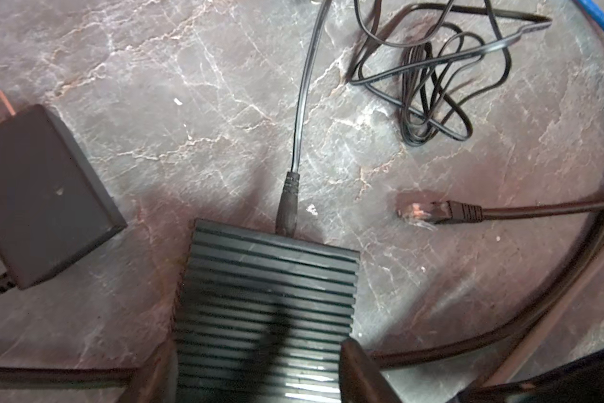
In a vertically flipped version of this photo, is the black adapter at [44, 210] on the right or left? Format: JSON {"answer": "left"}
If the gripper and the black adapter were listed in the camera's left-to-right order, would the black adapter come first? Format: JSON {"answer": "yes"}
